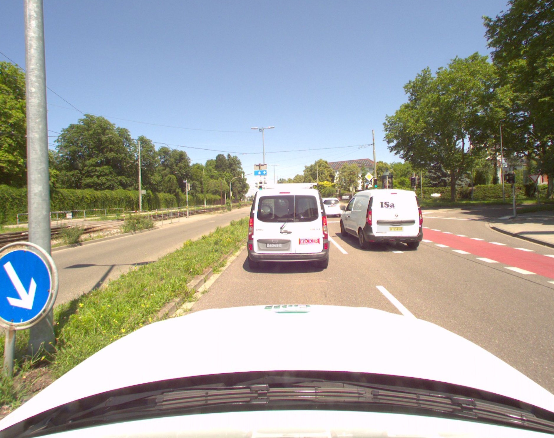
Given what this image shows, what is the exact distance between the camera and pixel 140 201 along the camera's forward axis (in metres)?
42.6

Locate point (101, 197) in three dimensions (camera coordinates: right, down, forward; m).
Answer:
(-20.69, -2.55, 34.07)

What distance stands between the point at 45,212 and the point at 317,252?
29.5 metres

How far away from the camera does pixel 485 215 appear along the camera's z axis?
20.8 m

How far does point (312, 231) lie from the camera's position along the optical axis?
5771 mm

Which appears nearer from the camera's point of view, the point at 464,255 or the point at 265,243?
the point at 265,243

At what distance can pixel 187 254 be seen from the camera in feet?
22.4

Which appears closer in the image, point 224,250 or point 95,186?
point 224,250

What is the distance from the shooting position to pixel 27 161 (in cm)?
2483

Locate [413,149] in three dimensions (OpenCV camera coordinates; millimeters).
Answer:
(21034, -10642, 42764)

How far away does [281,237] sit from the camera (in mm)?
5664

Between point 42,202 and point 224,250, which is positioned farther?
point 42,202

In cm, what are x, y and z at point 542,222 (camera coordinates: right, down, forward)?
(1265, 17, 1337)

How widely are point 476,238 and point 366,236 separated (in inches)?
192

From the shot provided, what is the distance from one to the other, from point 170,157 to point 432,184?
58504 millimetres

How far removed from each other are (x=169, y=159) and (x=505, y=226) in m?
66.1

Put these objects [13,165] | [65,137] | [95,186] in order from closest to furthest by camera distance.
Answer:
[13,165], [95,186], [65,137]

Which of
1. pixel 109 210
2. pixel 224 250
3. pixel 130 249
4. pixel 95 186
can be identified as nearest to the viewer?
pixel 224 250

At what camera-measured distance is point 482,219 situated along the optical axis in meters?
17.7

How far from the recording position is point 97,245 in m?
11.1

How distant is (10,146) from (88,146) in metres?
20.2

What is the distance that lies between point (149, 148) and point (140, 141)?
1663 mm

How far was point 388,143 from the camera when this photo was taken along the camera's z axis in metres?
39.8
